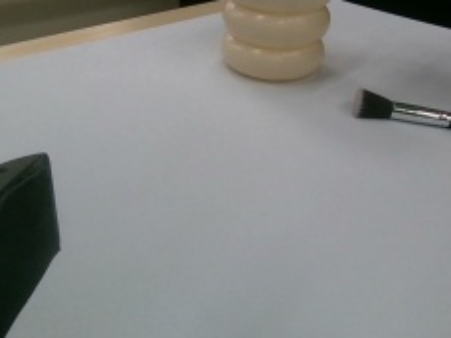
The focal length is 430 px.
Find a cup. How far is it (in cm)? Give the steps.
Position in the image: (275, 14)
Edge pixels: (222, 15), (329, 20)
Span in the image = sqrt((329 - 222)^2 + (20 - 15)^2) = 107 px
True span: about 9.8 cm
Distance = focal length * true span / span in the image = 430 * 9.8 / 107 = 39.4 cm
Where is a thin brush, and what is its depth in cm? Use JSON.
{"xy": [374, 105], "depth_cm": 35.2}
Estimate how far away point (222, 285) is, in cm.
20.7
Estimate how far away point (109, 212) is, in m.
0.25
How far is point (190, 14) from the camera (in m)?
0.65
